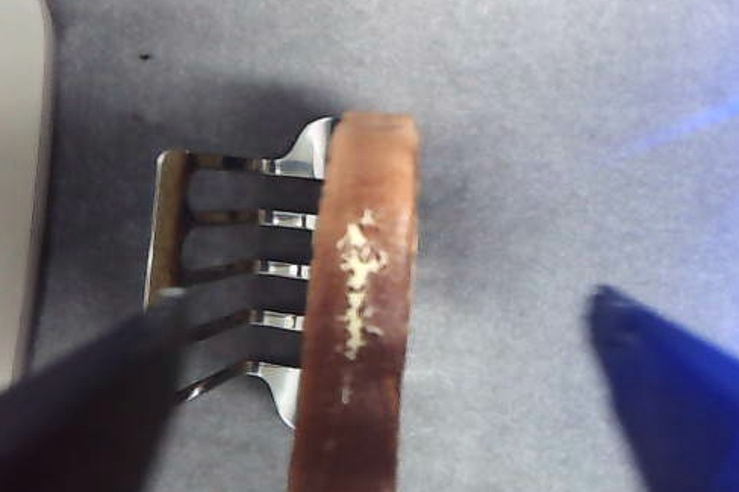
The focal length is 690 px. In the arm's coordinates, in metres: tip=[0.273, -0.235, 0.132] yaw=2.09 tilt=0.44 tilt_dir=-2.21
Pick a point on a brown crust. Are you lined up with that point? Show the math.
Brown crust: pixel (356, 308)
Where the gripper would land: (391, 310)
Offset right in the picture ≈ -0.001 m
Offset up in the picture ≈ 0.004 m
Picture right, in the arm's axes = (cos(yaw), sin(yaw)) = (cos(2.09), sin(2.09)) = (-0.496, 0.868)
Picture up, in the arm's axes = (-sin(yaw), cos(yaw)) = (-0.868, -0.496)
Move = offset right × picture right + offset up × picture up = -0.001 × (-0.496, 0.868) + 0.004 × (-0.868, -0.496) = (-0.003, -0.003) m
New position = tip + move = (0.273, -0.235) + (-0.003, -0.003) = (0.270, -0.238) m
Distance to move = √((-0.003)² + (-0.003)²) = 0.004 m
Lined up (within 0.02 m)? 0.004 < 0.02, so yes
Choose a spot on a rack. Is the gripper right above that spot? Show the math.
Rack: pixel (241, 267)
Where the gripper would land: (391, 310)
Offset right in the picture ≈ -0.082 m
Offset up in the picture ≈ -0.004 m
Picture right, in the arm's axes = (cos(yaw), sin(yaw)) = (cos(2.09), sin(2.09)) = (-0.496, 0.868)
Picture up, in the arm's axes = (-sin(yaw), cos(yaw)) = (-0.868, -0.496)
Move = offset right × picture right + offset up × picture up = -0.082 × (-0.496, 0.868) + (-0.004) × (-0.868, -0.496) = (0.044, -0.069) m
New position = tip + move = (0.273, -0.235) + (0.044, -0.069) = (0.317, -0.304) m
Distance to move = √(0.044² + (-0.069)²) = 0.082 m
Lined up (within 0.02 m)? 0.082 ≥ 0.02, so no
